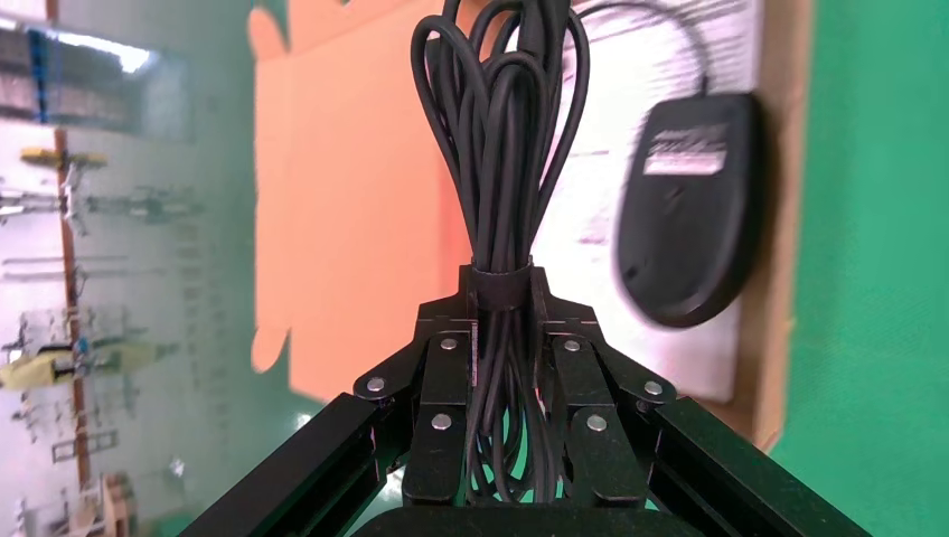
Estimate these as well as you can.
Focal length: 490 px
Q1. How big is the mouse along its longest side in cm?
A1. About 10.3 centimeters

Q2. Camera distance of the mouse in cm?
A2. About 21.0 centimeters

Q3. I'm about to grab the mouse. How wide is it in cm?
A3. About 6.1 centimeters

